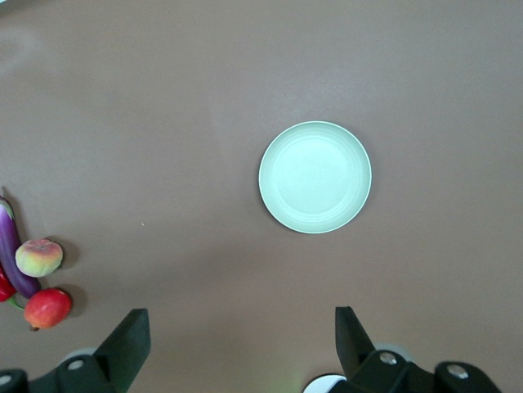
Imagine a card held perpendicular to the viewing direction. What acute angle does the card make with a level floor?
9°
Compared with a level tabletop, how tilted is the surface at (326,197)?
3°
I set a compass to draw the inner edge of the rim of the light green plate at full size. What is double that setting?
20 cm
